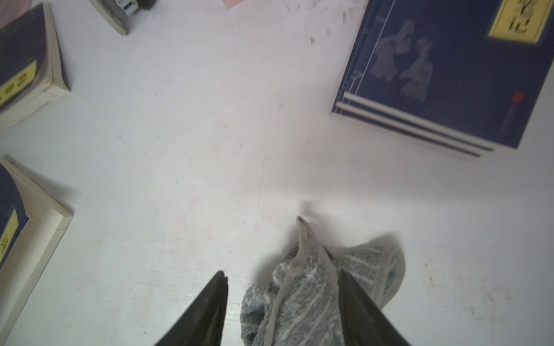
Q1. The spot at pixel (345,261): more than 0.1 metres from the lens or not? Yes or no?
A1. yes

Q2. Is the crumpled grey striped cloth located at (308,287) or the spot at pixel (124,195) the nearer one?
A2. crumpled grey striped cloth located at (308,287)

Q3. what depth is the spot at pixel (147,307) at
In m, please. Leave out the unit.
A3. 0.20

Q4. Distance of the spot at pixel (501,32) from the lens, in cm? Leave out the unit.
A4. 15

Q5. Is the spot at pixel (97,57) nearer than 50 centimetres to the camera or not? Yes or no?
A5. yes

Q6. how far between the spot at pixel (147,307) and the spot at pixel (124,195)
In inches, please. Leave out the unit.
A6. 5

